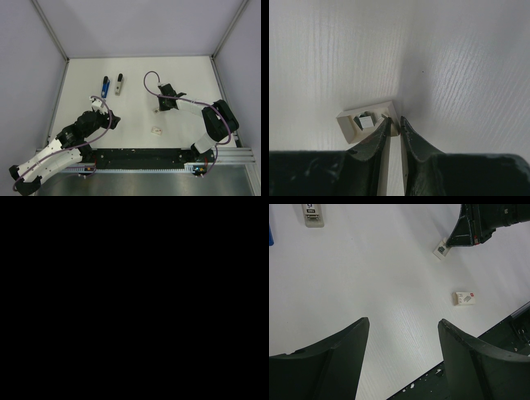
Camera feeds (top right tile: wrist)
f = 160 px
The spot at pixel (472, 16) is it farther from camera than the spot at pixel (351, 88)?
nope
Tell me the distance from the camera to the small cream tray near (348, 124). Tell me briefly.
Depth: 15.8 cm.
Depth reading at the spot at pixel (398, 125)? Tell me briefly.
It's roughly 15.0 cm from the lens.
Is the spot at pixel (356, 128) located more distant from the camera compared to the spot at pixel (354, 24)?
yep
